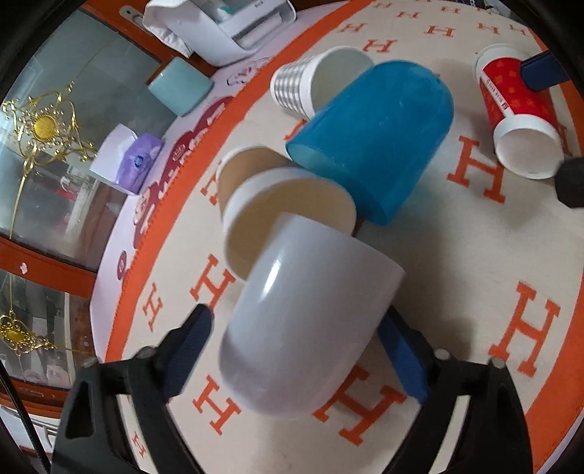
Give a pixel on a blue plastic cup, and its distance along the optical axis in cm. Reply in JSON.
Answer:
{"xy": [372, 146], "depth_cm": 8.9}

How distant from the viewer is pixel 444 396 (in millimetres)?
45

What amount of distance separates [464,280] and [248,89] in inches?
14.30

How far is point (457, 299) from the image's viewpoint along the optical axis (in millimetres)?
94

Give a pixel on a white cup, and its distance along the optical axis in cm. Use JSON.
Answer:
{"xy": [307, 321], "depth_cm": 7.4}

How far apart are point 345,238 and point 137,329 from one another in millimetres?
308

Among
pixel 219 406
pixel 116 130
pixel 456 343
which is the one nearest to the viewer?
pixel 456 343

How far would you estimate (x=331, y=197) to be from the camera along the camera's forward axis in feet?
0.309

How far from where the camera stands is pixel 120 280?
0.322 m

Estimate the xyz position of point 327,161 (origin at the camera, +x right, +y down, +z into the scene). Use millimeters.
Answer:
(16, -37, 92)

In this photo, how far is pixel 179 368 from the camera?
7.3 cm

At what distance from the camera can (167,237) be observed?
0.833ft

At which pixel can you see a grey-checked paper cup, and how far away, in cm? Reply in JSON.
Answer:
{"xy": [314, 84], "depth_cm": 11.0}

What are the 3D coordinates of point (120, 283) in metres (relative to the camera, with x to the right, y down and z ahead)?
(-0.310, 0.066, 0.319)

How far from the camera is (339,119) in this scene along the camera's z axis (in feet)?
0.303

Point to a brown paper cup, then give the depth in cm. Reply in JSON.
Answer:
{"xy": [277, 204], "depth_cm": 8.9}

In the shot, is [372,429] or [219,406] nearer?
[372,429]

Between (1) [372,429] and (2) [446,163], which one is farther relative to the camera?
(2) [446,163]

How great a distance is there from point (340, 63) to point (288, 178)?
0.325 feet

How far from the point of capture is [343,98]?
0.097 m

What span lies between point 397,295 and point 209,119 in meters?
0.370
